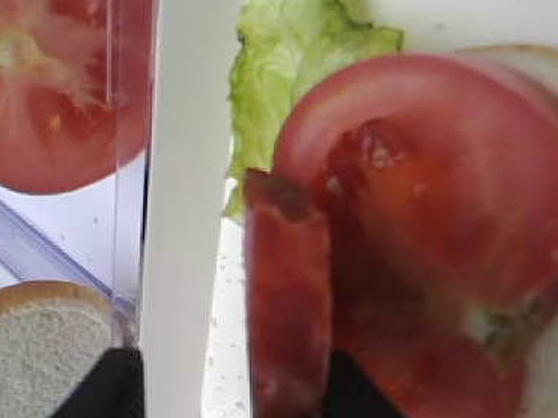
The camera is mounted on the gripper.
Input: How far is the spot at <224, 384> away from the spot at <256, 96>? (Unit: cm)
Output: 9.4 cm
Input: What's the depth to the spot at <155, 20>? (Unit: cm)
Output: 19.3 cm
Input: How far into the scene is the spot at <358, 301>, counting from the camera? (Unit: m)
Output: 0.159 m
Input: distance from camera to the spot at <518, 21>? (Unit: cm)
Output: 15.0 cm
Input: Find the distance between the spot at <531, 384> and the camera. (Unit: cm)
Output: 15.3 cm
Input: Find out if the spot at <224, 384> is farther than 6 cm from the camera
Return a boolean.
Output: true
